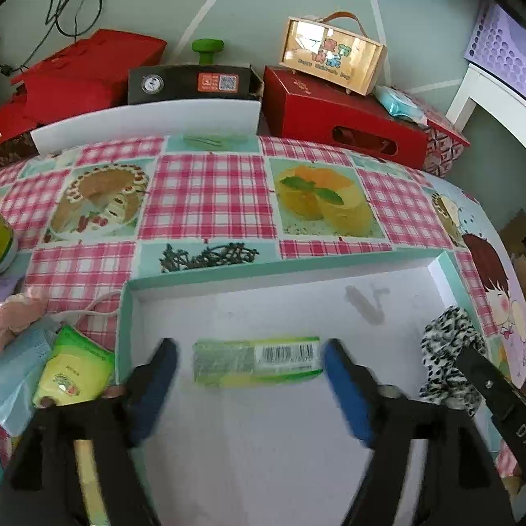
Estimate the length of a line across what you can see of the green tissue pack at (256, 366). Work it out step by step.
True span ≈ 2.1 cm
Edge pixels: (256, 339), (257, 383)
Apparent span = sqrt((257 - 256)^2 + (383 - 339)^2) = 44 px
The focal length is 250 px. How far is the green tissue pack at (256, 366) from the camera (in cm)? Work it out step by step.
Distance = focal length * true span / apparent span = 250 * 2.1 / 44 = 11.9 cm
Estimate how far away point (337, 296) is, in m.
0.192
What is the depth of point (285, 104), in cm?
33.1
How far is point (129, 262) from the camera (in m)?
0.190
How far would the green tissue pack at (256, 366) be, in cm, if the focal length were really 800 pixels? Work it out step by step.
Distance = focal length * true span / apparent span = 800 * 2.1 / 44 = 38.2 cm
